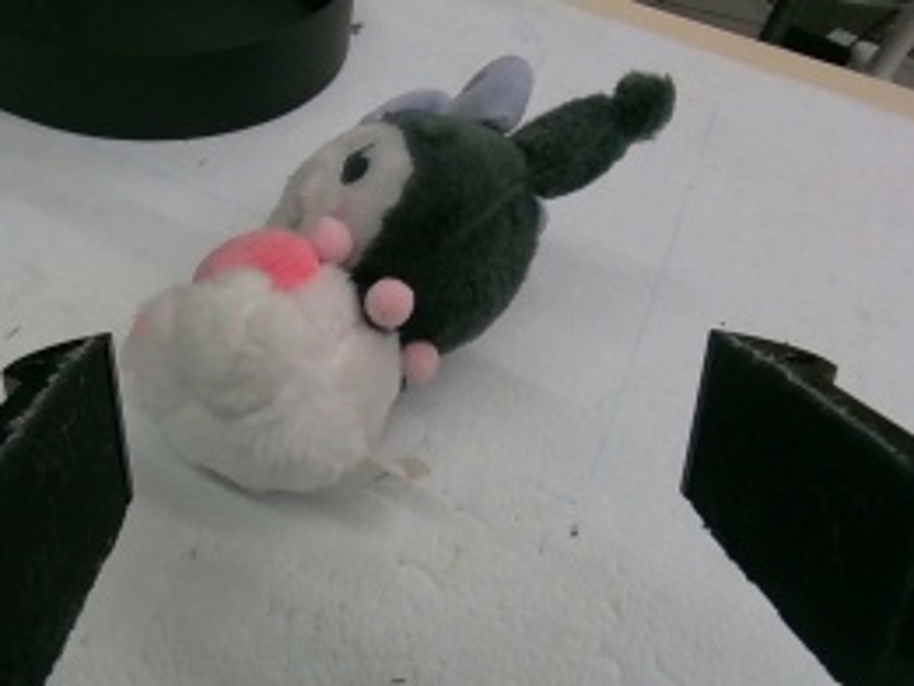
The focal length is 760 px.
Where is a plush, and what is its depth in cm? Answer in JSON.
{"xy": [327, 306], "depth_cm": 15.1}
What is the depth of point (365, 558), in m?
0.169
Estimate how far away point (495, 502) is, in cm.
18.0
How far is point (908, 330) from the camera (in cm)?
23.1
